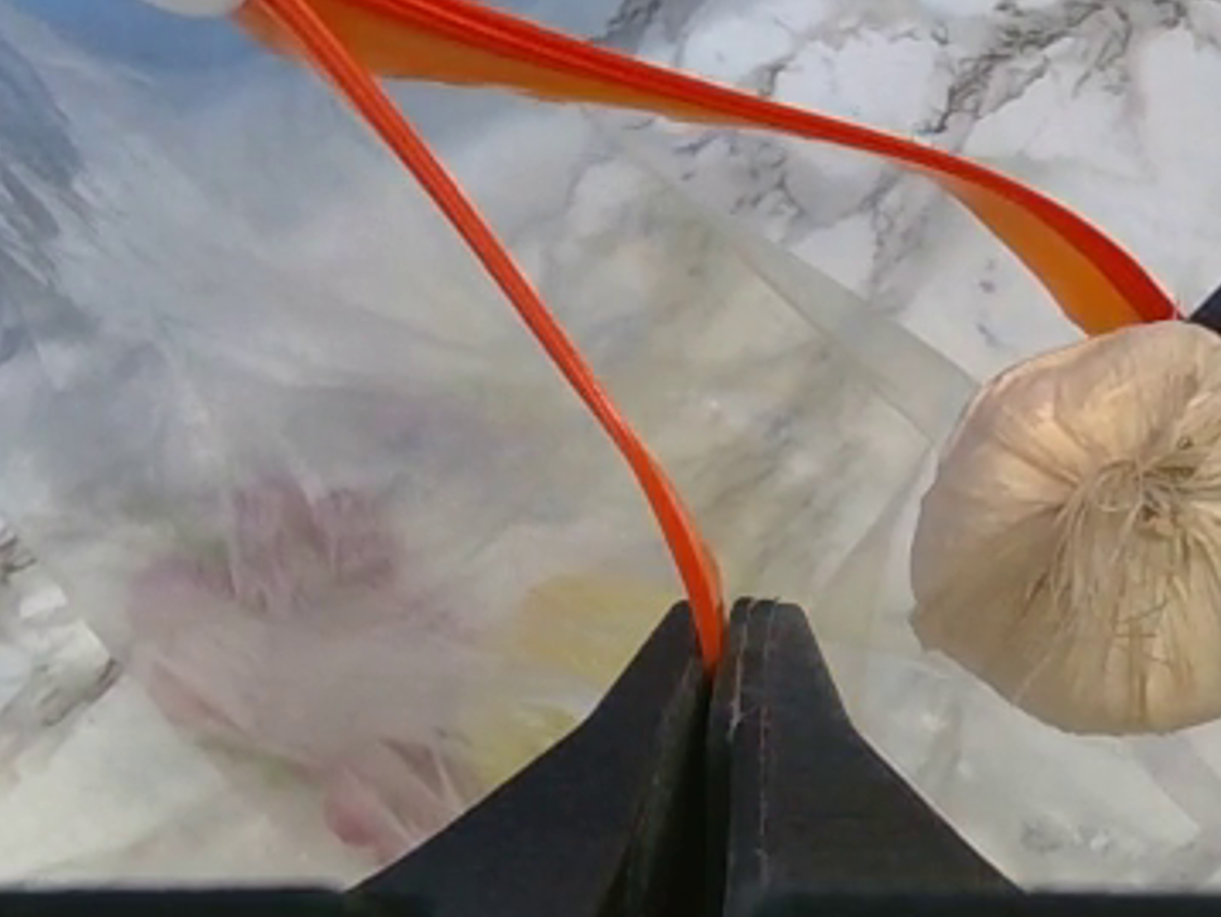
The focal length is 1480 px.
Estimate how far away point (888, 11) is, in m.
0.48
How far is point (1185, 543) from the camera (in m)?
0.15
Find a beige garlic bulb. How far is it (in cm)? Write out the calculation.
Location: (1151, 448)
Edge pixels: (1060, 723), (1202, 329)
Size in the image = √((1202 − 1060)² + (723 − 329)²) = 419 px
Physical size ≈ 4.3 cm
Depth = focal length × physical size ÷ size in the image = 1480 × 4.3 ÷ 419 = 15.2 cm
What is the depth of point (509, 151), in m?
0.40
